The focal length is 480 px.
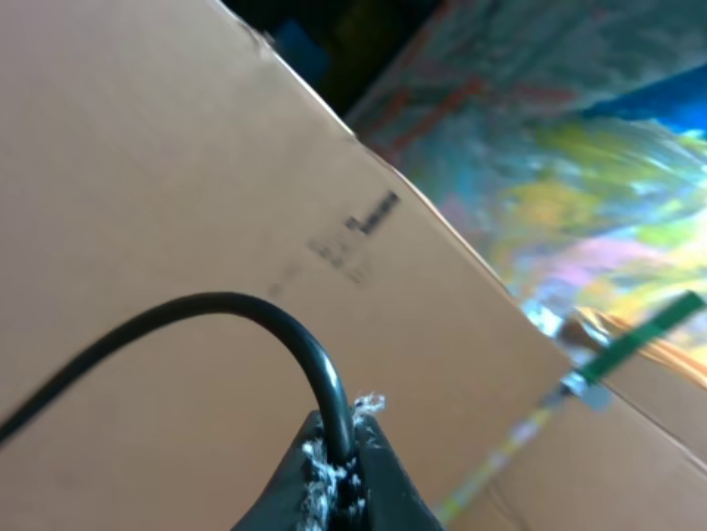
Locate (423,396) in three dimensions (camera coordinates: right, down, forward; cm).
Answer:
(11.9, 22.3, 82.0)

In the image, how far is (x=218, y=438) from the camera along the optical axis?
680 mm

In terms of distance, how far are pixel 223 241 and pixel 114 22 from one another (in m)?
0.241

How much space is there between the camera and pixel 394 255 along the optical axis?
0.672 metres

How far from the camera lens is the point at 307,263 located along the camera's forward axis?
0.622 metres

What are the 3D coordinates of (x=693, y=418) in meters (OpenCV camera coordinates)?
(0.596, 0.268, 0.837)

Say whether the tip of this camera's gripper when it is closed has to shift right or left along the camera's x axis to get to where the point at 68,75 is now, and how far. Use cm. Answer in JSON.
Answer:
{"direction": "left", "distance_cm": 25.8}

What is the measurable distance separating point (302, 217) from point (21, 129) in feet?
0.973

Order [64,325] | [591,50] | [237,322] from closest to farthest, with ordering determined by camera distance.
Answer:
1. [64,325]
2. [237,322]
3. [591,50]

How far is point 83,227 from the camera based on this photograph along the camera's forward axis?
488 mm

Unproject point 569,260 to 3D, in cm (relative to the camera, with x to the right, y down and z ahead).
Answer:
(52.2, -1.2, 116.3)

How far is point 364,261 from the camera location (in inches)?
25.83

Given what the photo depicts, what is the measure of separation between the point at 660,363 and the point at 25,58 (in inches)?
42.28

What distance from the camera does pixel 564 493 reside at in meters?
0.894

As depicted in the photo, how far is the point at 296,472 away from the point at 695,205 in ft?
4.081

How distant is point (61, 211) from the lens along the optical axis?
1.550 ft

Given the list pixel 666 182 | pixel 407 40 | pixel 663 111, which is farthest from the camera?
pixel 407 40

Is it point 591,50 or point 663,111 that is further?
point 591,50

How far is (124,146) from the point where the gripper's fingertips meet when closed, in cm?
46.6

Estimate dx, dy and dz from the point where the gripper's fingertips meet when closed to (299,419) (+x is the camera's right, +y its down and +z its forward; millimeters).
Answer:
(-81, 201, 635)

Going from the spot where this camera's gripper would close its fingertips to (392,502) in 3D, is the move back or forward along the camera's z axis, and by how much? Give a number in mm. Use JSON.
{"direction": "back", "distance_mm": 35}

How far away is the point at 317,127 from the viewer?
551 mm

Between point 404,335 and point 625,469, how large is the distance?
0.497 m

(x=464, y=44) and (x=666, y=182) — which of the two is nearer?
(x=666, y=182)

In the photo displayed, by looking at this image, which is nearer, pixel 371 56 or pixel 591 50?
pixel 591 50

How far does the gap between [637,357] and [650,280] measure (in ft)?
0.589

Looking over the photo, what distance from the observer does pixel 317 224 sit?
60.4 centimetres
